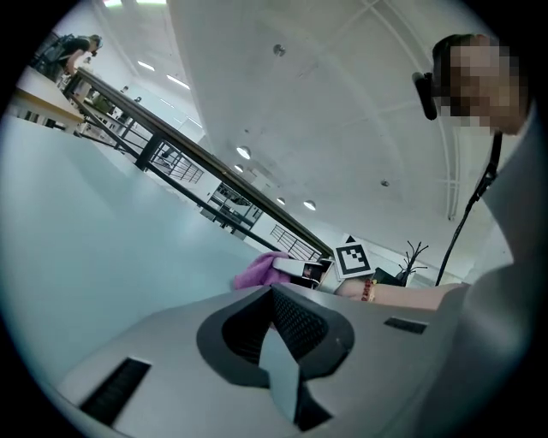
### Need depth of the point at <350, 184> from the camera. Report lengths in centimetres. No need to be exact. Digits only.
353

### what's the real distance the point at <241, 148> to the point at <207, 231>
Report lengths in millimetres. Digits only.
3798

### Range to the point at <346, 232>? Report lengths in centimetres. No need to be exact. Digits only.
474

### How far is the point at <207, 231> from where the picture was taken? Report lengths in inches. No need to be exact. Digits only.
19

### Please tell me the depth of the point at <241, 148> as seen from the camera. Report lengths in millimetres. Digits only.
3547

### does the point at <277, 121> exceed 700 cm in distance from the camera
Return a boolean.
False

